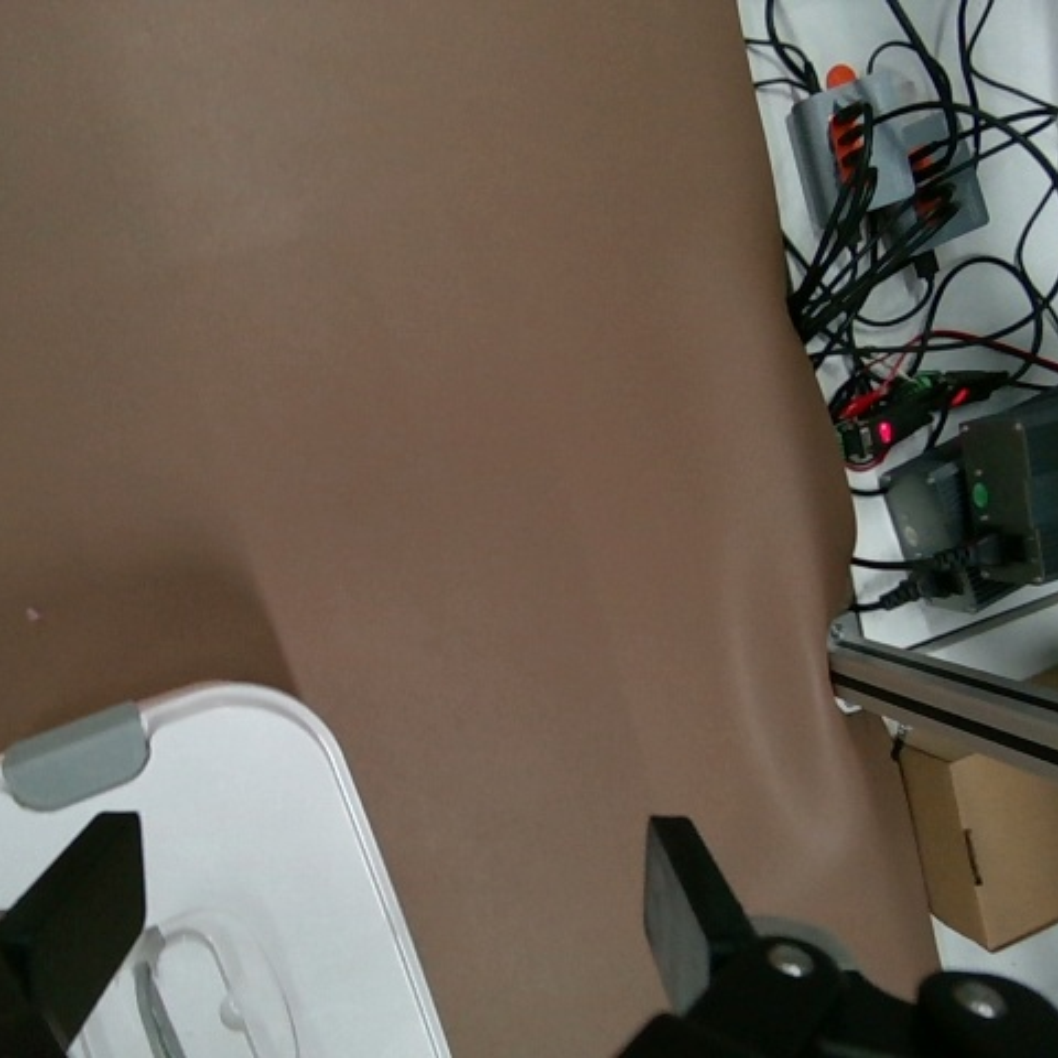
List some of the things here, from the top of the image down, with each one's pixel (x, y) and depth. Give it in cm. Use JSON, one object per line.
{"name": "gray electrical connector box", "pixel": [810, 120], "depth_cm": 63.7}
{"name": "gray electrical connector box", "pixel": [966, 195], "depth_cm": 64.4}

